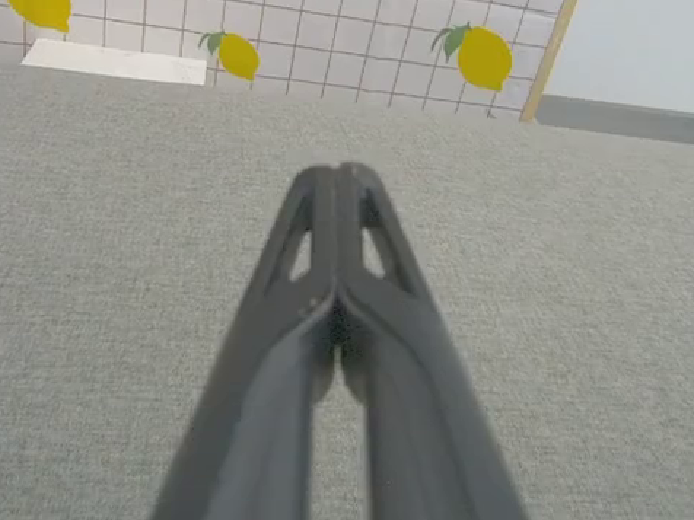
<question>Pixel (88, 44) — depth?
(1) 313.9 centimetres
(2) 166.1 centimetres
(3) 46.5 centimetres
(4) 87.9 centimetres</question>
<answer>4</answer>
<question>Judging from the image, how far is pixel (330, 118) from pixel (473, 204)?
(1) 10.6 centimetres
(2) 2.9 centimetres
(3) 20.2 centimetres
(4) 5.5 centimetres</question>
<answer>1</answer>
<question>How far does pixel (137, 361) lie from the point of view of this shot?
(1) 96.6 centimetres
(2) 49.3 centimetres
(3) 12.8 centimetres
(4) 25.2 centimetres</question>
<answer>4</answer>
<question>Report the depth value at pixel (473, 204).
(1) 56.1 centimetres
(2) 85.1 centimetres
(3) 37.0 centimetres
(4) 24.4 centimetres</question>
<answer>3</answer>
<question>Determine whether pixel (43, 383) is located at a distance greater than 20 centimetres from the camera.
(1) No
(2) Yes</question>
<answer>2</answer>
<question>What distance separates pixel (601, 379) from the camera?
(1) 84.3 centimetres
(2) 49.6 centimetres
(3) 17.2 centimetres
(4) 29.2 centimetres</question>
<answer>4</answer>
